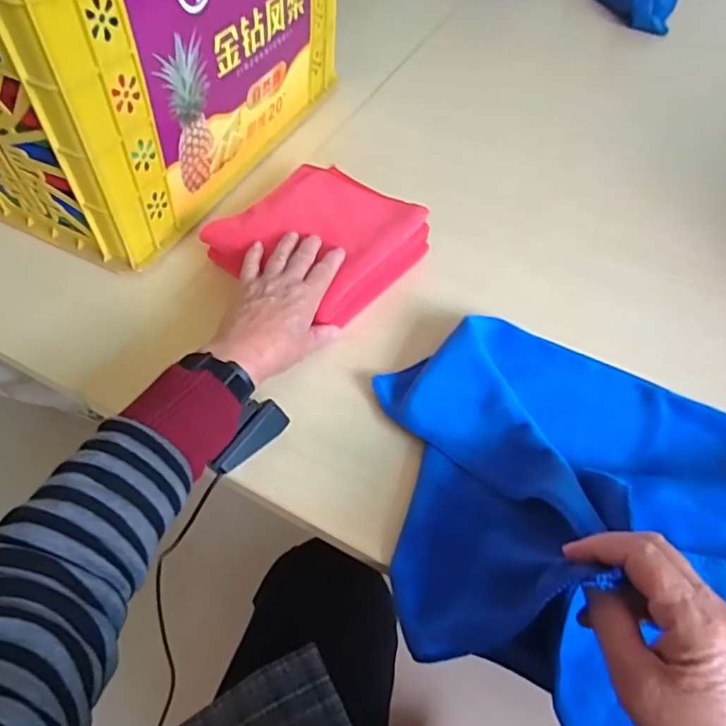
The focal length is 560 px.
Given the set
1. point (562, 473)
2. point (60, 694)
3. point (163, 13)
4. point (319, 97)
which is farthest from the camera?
point (319, 97)

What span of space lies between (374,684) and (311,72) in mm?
773

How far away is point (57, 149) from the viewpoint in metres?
0.481

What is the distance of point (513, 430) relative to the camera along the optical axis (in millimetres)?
462

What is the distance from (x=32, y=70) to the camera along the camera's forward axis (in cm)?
42.5

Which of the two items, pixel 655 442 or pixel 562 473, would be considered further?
pixel 655 442

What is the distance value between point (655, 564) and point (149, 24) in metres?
0.546

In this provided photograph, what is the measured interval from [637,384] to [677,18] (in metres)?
1.020

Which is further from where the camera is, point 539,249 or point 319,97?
point 319,97

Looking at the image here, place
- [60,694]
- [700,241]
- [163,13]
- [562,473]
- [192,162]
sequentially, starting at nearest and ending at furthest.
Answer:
[60,694]
[562,473]
[163,13]
[192,162]
[700,241]

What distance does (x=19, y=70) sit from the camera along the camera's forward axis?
0.427 metres

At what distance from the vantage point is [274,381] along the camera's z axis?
50.5 centimetres

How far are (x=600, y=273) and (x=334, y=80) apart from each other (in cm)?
47.4

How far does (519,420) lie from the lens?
466 mm

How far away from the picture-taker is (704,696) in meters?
0.255

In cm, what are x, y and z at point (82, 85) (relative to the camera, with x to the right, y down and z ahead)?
(-22.4, -22.1, 43.8)

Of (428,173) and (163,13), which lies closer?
(163,13)

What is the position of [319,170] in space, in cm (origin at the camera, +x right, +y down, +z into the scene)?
(-5.0, -21.9, 63.6)

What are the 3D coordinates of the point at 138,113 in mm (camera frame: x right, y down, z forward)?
(-205, -227, 502)

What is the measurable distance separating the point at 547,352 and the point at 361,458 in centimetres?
21.0

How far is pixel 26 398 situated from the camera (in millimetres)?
1314

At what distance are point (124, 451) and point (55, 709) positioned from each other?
0.469ft

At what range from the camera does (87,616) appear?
28.2cm
